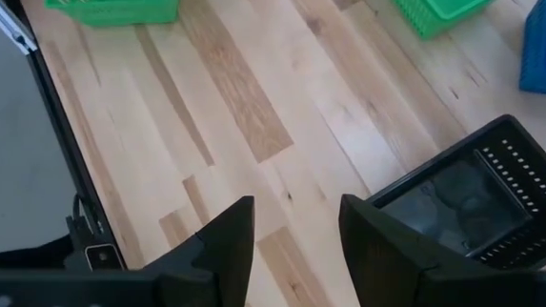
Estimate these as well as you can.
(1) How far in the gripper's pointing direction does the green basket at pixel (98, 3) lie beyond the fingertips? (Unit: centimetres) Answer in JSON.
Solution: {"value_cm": 32.3}
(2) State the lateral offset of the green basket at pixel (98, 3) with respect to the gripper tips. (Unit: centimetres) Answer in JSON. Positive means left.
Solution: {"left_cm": 21.8}
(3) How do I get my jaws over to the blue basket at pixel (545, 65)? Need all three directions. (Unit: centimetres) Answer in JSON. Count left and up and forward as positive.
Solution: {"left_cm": -24.5, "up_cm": 3.5, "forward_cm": 19.6}
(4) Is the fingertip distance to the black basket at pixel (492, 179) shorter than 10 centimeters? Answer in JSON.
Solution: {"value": false}
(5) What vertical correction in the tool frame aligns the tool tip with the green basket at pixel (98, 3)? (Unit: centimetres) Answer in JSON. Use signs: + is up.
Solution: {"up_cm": 9.9}
